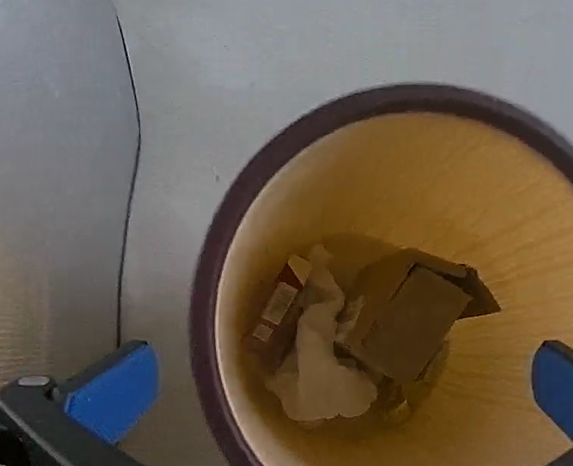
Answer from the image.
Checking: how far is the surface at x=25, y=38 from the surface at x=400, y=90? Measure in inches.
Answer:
~7.6 inches.
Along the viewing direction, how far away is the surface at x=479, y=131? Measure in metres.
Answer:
~0.300 metres.
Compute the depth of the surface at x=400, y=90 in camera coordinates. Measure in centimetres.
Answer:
~28.3 centimetres.
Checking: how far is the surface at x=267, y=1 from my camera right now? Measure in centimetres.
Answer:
~58.1 centimetres.
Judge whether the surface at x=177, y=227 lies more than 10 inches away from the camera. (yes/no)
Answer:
Yes.
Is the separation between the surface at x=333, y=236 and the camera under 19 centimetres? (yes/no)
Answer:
No.
